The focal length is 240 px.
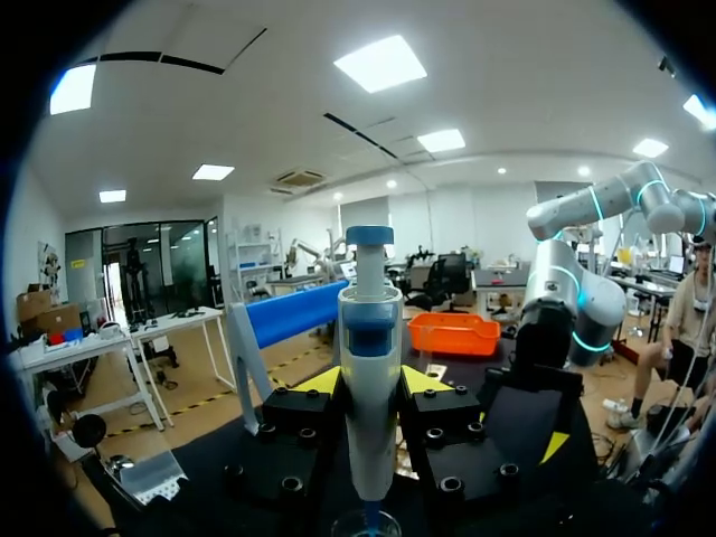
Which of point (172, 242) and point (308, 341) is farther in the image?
point (172, 242)

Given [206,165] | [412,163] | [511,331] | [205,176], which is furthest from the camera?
[412,163]

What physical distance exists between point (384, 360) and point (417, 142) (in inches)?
141.89

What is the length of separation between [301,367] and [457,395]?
94.62 inches

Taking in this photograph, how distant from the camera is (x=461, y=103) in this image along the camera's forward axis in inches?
74.19

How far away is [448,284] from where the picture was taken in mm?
3318

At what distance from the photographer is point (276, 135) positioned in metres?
2.368

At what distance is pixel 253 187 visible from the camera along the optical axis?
411.2 centimetres

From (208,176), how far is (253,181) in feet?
3.252

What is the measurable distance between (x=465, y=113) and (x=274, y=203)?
4490 mm

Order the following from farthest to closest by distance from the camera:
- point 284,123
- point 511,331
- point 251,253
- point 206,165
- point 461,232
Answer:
1. point 461,232
2. point 251,253
3. point 206,165
4. point 284,123
5. point 511,331

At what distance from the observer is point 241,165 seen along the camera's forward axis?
294.5 centimetres

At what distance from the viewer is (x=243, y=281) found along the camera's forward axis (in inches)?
167.70

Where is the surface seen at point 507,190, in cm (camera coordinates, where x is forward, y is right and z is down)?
(442.0, 306.7, -200.7)

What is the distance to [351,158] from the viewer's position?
3.473m

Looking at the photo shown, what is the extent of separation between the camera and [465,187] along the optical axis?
15.804ft

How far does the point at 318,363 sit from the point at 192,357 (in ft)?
5.644

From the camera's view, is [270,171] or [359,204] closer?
[270,171]

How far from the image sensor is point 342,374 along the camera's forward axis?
91mm

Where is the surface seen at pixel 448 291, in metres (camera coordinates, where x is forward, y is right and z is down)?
(3.131, 1.061, 0.153)

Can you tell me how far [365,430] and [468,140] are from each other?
3.724 metres

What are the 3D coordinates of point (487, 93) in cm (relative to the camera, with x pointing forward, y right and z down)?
(161.5, 117.6, -188.3)
